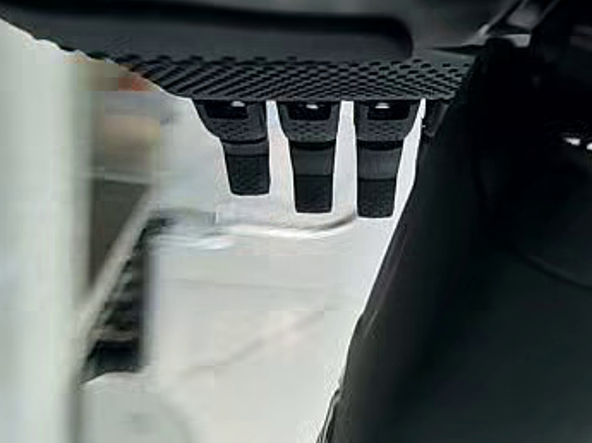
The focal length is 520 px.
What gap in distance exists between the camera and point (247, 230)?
817mm

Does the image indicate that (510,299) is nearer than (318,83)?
Yes

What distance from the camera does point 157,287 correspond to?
0.831 metres

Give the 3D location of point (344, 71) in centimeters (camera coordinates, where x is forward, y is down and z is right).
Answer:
(9.5, -2.8, 0.9)

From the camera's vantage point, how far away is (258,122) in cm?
15.2

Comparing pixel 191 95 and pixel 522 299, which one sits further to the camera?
pixel 191 95

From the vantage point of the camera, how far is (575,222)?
5.1 centimetres

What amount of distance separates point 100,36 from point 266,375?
2.817ft

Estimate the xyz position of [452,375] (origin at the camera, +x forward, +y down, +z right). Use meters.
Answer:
(0.067, 0.020, 0.021)

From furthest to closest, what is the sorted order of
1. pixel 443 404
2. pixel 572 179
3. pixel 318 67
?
pixel 318 67 → pixel 443 404 → pixel 572 179

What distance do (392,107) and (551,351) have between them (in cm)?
9.4

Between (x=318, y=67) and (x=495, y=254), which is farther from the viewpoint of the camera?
(x=318, y=67)

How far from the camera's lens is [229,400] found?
0.888 meters

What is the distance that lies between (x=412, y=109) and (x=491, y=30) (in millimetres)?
78

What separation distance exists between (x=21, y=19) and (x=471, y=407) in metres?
0.076

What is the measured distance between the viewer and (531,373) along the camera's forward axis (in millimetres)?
63

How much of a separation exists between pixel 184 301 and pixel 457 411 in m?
0.800

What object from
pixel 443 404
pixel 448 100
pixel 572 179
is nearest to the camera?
pixel 572 179

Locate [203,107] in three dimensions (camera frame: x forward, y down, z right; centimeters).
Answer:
(14.0, -3.1, -2.5)

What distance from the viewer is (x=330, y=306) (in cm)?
85.3

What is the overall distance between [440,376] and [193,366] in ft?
2.779

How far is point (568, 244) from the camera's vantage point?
5.3cm

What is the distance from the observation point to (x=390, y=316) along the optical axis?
2.89 inches
